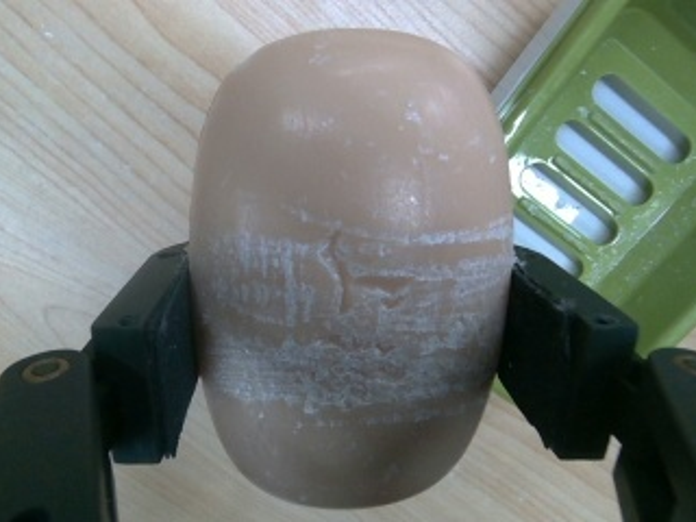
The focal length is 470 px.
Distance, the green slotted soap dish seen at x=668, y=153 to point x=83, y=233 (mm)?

210 mm.

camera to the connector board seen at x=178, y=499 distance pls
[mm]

No connector board visible.

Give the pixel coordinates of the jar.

Not visible.

